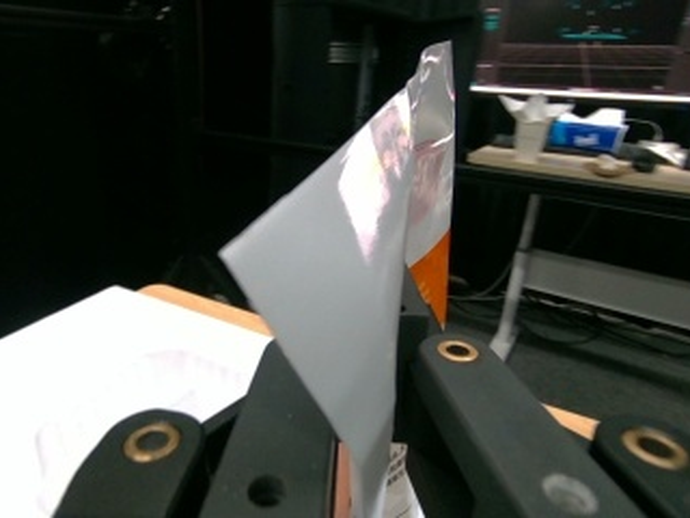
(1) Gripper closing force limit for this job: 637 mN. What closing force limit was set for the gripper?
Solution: 637 mN
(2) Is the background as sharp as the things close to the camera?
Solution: No, the background looks somewhat blurrier than the closer objects.
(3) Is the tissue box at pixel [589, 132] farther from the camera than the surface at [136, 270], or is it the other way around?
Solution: The surface at [136, 270].
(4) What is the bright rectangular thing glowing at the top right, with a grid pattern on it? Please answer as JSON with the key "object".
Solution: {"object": "display screen"}
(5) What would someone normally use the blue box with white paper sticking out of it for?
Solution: It holds tissues for wiping noses, hands or small spills.
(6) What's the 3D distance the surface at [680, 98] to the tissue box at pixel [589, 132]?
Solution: 0.35 m.
